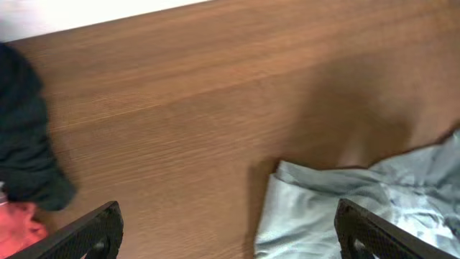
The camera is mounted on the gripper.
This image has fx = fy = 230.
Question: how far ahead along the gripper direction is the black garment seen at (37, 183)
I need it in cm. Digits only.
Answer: 17.3

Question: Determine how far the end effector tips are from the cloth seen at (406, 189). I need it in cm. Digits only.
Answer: 42.2

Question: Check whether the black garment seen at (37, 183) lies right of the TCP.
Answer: no

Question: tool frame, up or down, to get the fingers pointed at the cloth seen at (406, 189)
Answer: down

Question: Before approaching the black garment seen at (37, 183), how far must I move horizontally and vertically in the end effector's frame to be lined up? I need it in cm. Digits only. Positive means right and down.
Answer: (-25.6, 12.7)

